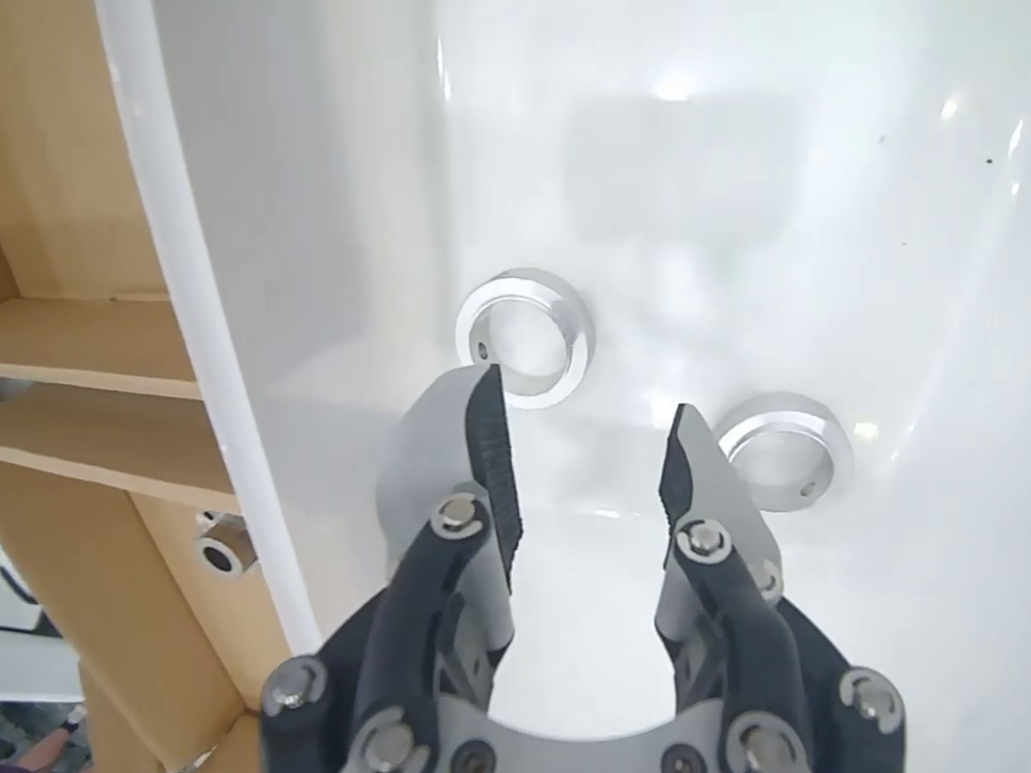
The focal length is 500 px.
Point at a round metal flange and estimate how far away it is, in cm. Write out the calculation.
Pixel: (537, 384)
Opposite edges: (476, 289), (580, 381)
Apparent size = sqrt((580 - 476)^2 + (381 - 289)^2) = 139 px
Physical size ≈ 4.8 cm
Distance = focal length * physical size / apparent size = 500 * 4.8 / 139 = 17.3 cm
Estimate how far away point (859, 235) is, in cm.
14.9
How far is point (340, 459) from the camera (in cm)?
15.3
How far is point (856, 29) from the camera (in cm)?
12.6
